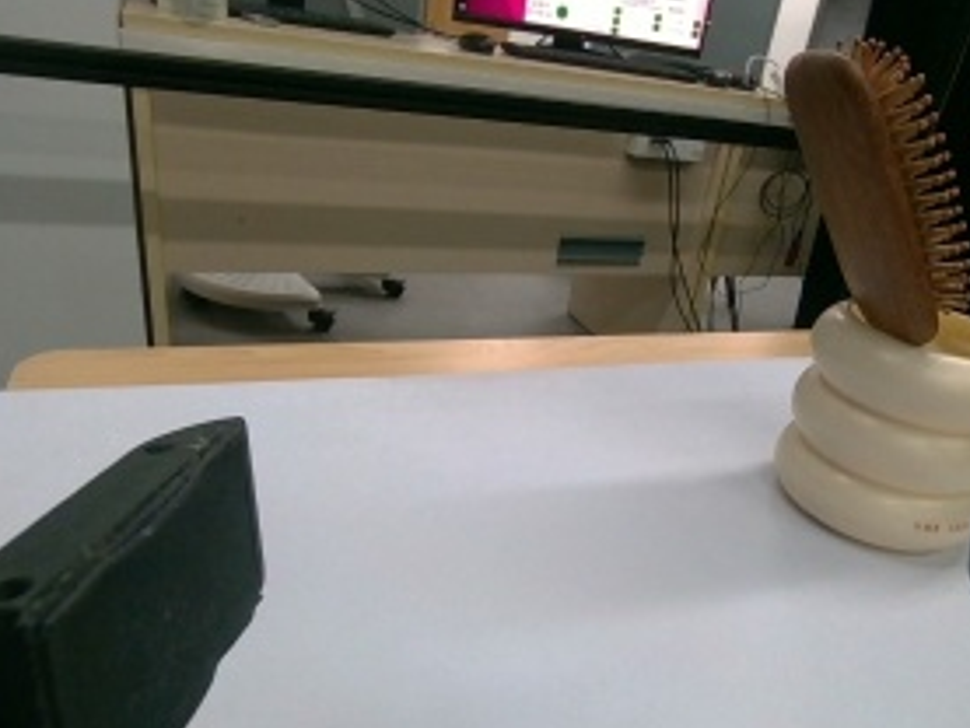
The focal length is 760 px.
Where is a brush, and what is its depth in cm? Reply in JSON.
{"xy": [863, 110], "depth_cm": 27.3}
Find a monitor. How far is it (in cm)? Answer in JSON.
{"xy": [646, 15], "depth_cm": 179.2}
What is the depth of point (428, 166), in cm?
145.6
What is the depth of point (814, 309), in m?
1.620
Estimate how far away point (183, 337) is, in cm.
183.4
